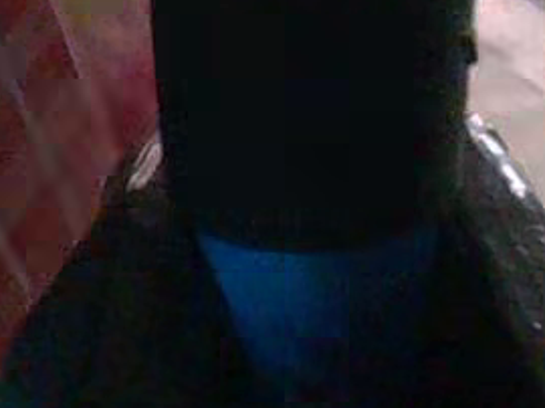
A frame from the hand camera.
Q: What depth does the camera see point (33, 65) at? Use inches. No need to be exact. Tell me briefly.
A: Looks like 14 in.
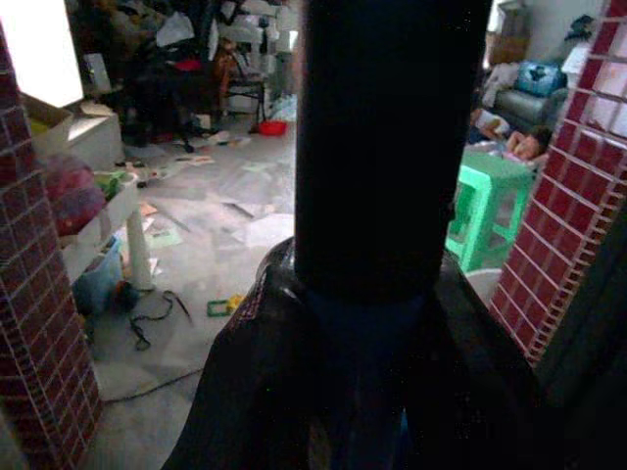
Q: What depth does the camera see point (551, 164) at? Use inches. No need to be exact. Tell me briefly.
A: Looks like 28 in.
